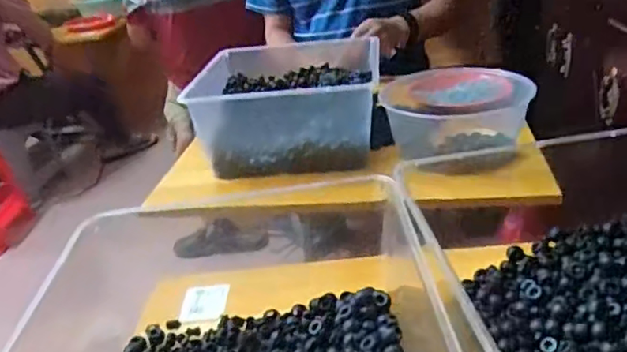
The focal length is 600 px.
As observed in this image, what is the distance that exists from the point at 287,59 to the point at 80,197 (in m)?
1.219

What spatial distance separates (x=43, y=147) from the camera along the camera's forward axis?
260.6 cm

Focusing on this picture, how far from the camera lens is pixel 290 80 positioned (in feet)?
3.799

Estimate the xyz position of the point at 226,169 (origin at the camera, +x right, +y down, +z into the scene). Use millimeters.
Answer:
(-142, -11, 977)

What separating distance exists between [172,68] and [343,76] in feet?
3.630

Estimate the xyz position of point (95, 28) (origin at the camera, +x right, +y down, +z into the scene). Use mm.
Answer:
(-971, -657, 2681)

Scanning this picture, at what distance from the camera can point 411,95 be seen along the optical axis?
1168 mm

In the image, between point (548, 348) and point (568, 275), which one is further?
point (568, 275)

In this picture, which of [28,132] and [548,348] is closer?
[548,348]

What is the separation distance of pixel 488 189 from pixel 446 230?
1.898ft

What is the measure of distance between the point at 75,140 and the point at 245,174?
2.041 meters

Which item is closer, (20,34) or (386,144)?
(386,144)

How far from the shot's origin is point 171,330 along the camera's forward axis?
1.995 ft

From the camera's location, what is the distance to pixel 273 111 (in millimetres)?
997

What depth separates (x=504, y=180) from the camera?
91.2cm

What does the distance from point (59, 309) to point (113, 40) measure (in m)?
1.464

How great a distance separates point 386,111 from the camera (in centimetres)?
95.7

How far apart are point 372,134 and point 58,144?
6.965 feet

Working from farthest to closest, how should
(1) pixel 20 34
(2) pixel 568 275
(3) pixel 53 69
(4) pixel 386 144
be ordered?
(3) pixel 53 69
(1) pixel 20 34
(4) pixel 386 144
(2) pixel 568 275

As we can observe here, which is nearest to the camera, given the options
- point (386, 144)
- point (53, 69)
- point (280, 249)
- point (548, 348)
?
point (548, 348)

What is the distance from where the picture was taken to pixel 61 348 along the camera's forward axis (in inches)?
64.41

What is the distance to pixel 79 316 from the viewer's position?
1650 millimetres

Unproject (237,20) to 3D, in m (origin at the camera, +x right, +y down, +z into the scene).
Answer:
(-0.251, -0.510, 1.975)
